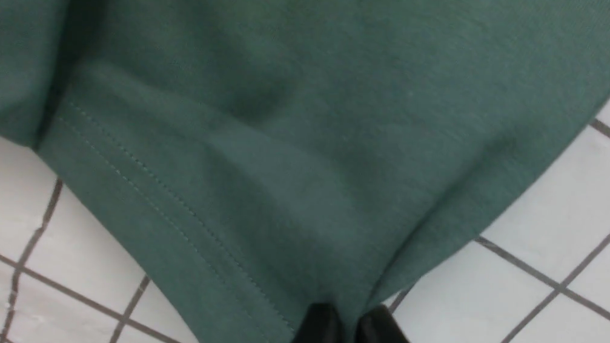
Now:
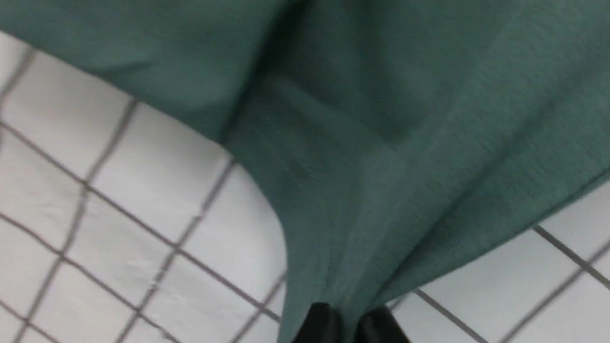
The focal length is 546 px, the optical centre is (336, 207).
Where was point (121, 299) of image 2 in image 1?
out of view
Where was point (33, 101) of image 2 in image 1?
out of view
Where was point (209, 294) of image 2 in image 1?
[68, 311]
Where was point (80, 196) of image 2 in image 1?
out of view
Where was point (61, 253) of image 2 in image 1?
out of view
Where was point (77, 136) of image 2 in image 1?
out of view
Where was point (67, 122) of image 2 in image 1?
out of view
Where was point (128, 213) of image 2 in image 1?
out of view
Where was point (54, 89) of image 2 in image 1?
out of view
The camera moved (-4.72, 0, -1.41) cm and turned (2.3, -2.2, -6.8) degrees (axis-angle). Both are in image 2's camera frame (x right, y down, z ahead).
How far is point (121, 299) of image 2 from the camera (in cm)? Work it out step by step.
Match in image 1: out of view, so can't triangulate
Depth: about 24.3 cm
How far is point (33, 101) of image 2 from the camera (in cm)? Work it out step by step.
Match in image 1: out of view, so can't triangulate
Depth: about 20.7 cm
